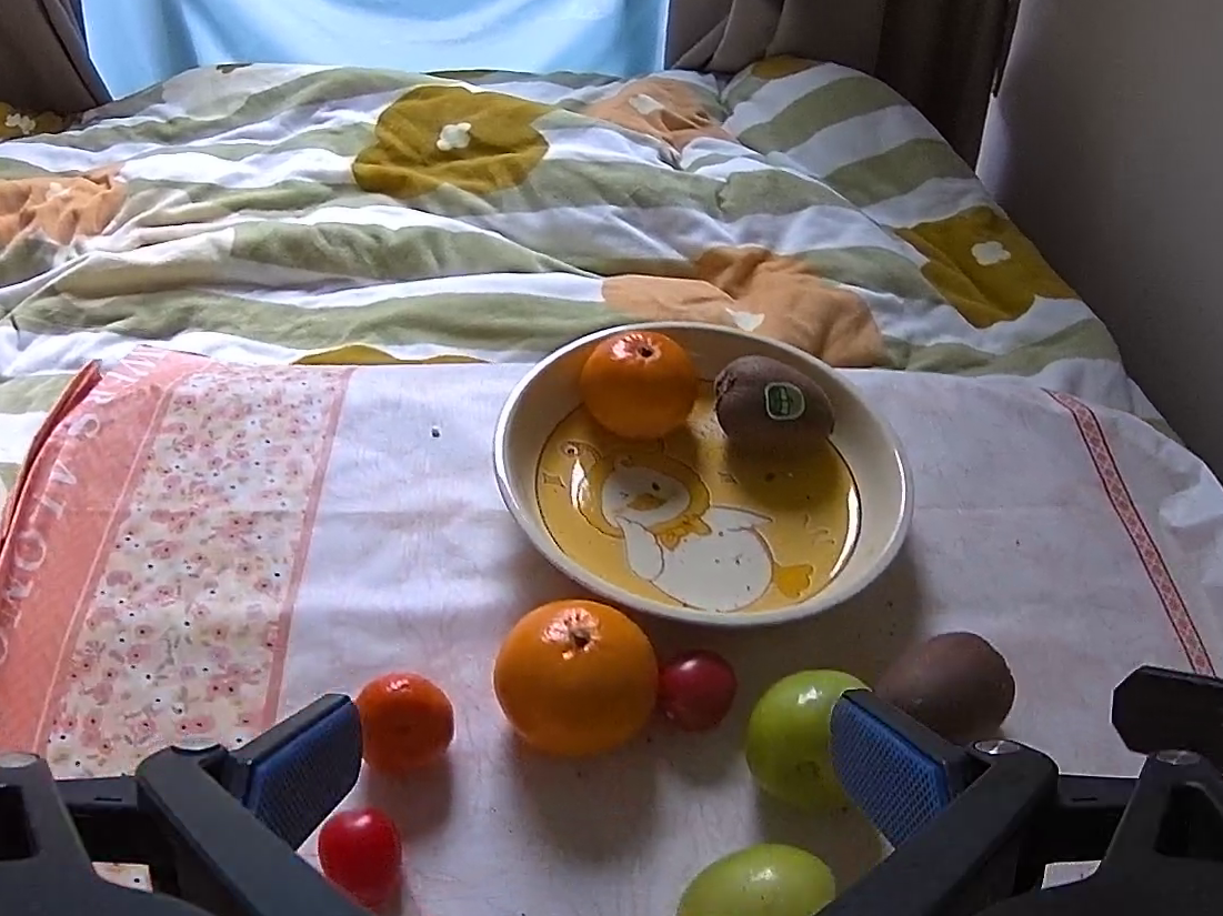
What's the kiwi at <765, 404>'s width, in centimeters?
It measures about 5.9 cm.
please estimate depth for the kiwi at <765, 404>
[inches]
15.5 in, roughly.
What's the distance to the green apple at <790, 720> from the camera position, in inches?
11.1 in from the camera.
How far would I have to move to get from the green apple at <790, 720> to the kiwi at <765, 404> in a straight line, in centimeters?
Best guess: 16.9 cm.
